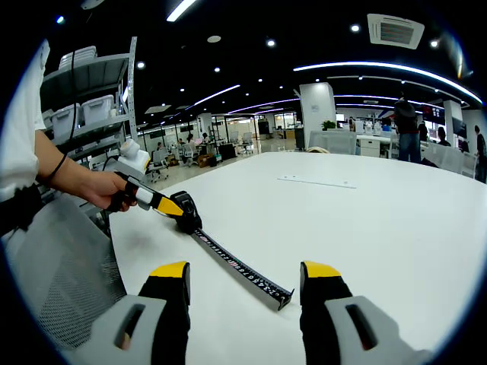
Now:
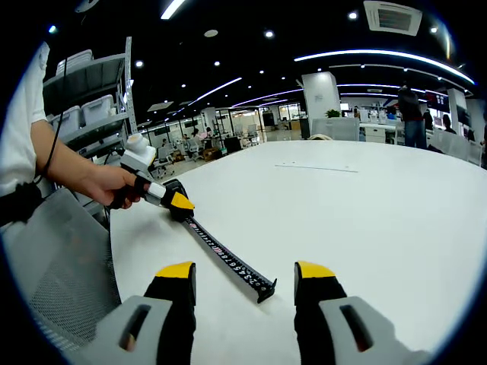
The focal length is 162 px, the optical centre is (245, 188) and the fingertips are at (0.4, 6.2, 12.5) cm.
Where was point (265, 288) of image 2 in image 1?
[284, 297]
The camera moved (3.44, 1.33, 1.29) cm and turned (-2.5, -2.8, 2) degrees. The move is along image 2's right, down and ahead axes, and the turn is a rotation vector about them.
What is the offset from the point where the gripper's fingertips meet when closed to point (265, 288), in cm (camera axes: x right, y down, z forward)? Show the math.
In image 1: (284, 297)
Lens distortion: too large to triangulate
Depth: about 14.1 cm
Right of the camera: about 2.0 cm
Down from the camera: about 10.2 cm
Offset = (right, down, depth) - fingertips = (2.0, 10.2, 14.1) - (0.4, 6.2, 12.5) = (1.6, 4.0, 1.6) cm
Is that point where the fingertips would close? no
